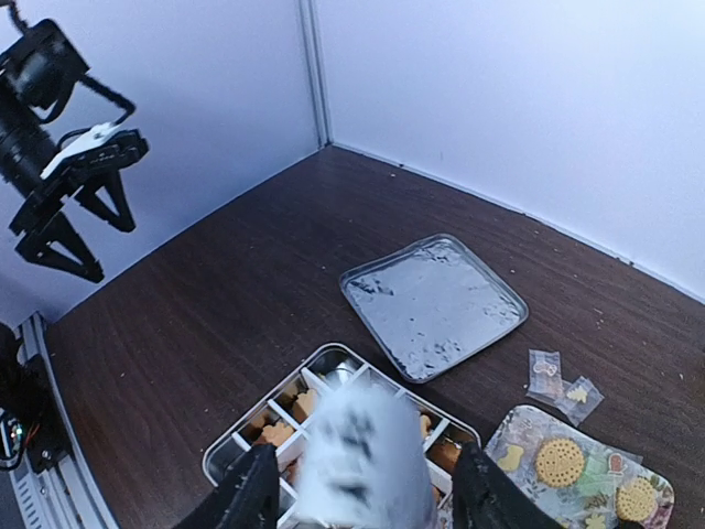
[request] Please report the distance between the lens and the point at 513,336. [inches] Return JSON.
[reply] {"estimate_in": 16.3}
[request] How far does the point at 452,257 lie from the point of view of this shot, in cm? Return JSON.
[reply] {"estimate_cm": 51.6}
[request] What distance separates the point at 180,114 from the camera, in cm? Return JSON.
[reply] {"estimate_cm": 56.9}
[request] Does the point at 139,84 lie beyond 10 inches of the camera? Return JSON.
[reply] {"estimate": true}
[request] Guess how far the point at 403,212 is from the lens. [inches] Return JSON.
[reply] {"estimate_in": 24.0}
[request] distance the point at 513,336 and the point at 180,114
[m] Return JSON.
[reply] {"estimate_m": 0.625}
